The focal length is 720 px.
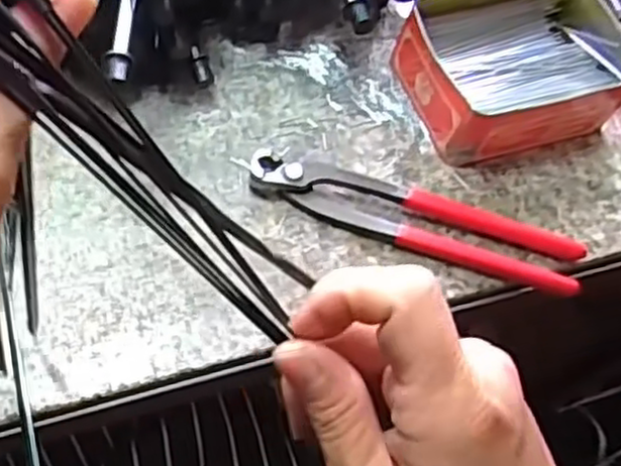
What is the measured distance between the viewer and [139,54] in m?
0.468

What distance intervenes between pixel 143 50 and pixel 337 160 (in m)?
0.144

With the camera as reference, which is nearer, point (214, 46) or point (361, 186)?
point (361, 186)

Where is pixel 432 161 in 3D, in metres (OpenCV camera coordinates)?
(0.073, -0.043, 0.483)

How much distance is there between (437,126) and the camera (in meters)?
0.480

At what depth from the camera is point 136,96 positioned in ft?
1.538

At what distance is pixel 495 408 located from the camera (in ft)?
0.648

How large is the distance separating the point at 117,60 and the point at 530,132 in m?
0.263

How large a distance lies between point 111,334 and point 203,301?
55 mm

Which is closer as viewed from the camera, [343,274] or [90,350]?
[343,274]

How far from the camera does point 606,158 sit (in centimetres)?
50.5

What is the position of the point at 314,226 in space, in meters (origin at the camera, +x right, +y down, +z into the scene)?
(0.000, -0.003, 0.441)

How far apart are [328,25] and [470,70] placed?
101mm

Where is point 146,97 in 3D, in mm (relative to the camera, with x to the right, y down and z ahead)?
(-109, -88, 470)

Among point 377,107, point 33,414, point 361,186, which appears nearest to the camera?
point 33,414

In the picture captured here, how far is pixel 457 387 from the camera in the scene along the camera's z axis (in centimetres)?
19.3

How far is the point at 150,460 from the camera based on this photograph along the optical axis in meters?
0.493

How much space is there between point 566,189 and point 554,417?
2.163 ft

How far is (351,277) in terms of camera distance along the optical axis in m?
0.204

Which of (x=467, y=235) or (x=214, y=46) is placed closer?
(x=467, y=235)

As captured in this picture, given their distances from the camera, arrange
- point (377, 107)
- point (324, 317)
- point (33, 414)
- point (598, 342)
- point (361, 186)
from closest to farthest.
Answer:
point (324, 317) < point (33, 414) < point (361, 186) < point (377, 107) < point (598, 342)

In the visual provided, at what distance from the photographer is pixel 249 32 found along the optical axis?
1.668 ft

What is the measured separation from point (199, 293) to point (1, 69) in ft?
0.840
